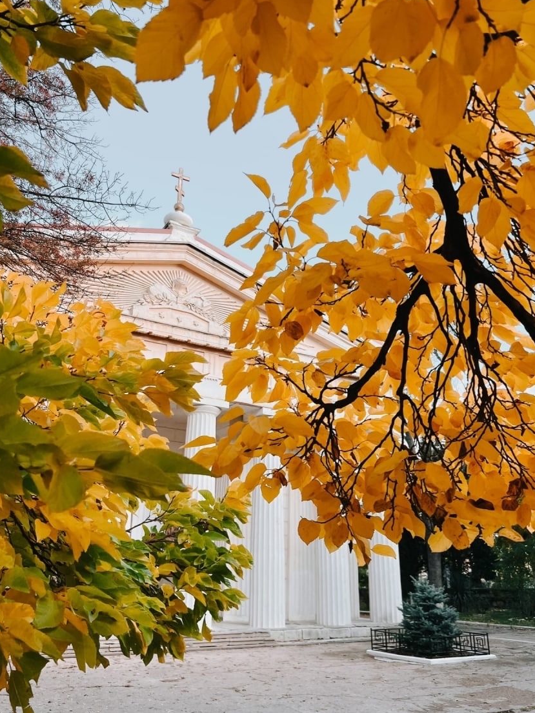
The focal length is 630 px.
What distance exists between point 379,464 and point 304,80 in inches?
47.0

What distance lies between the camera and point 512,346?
198cm

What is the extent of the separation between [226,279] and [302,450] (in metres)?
16.0

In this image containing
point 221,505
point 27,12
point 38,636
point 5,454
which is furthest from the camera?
point 221,505

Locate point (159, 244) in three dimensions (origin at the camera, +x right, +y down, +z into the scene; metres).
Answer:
(-2.89, -2.97, 16.56)

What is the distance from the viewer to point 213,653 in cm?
1437

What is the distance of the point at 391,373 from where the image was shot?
7.12 ft

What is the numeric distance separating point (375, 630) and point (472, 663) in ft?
10.9

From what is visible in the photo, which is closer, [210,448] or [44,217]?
[210,448]

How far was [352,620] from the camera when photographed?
22054 mm

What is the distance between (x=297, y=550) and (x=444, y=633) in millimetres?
6205

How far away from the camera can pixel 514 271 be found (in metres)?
2.06

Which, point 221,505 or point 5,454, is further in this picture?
point 221,505

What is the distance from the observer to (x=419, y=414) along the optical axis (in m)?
2.23

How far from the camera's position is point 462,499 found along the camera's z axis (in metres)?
1.92

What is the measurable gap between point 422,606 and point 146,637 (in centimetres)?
1529

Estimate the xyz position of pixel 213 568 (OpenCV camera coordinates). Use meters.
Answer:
(-0.23, 0.88, 2.61)

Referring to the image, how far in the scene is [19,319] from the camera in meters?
2.95

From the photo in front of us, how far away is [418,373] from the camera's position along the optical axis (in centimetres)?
238

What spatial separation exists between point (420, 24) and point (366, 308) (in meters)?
1.35

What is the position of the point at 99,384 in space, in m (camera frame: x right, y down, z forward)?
(-0.43, 0.07, 1.59)

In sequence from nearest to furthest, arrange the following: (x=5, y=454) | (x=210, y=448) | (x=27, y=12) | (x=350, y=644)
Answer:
(x=5, y=454), (x=27, y=12), (x=210, y=448), (x=350, y=644)

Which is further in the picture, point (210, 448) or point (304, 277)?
point (210, 448)
